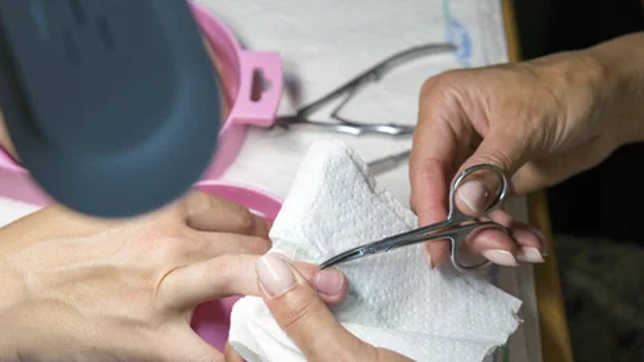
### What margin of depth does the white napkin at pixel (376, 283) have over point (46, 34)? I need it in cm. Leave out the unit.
18.2

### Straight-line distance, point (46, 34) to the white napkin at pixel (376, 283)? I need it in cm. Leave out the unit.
22.1

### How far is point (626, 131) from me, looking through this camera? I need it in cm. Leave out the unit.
66.3

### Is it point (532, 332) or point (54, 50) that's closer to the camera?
point (54, 50)

